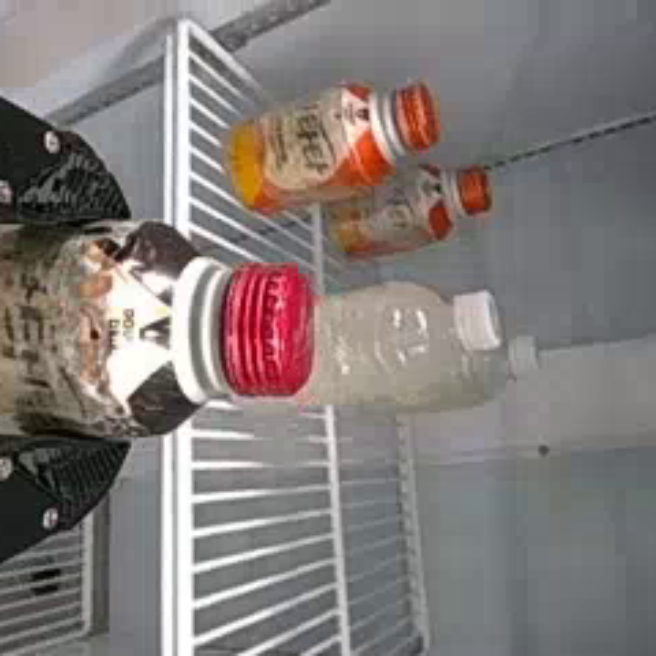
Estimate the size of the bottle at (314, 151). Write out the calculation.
Physical size ≈ 13.4 cm
Endpoints: (232, 183), (436, 105)
Size in pixels = √((436 - 232)² + (183 - 105)²) = 218 px
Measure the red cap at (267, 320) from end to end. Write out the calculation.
Physical size ≈ 3.6 cm
Endpoints: (267, 266), (267, 394)
Size in pixels = 394 - 266 = 128 px
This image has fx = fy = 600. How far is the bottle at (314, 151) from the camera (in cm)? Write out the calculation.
Depth = focal length × physical size / size in pixels = 600 × 13.4 / 218 = 36.9 cm
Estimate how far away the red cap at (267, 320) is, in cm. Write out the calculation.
Depth = focal length × physical size / size in pixels = 600 × 3.6 / 128 = 16.9 cm
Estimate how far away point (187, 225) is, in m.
0.337
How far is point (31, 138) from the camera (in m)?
0.139
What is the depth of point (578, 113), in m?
0.522
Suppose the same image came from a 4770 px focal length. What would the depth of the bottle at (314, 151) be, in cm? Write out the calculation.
Depth = focal length × physical size / size in pixels = 4770 × 13.4 / 218 = 293.2 cm
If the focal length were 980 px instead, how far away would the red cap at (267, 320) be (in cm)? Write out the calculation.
Depth = focal length × physical size / size in pixels = 980 × 3.6 / 128 = 27.6 cm
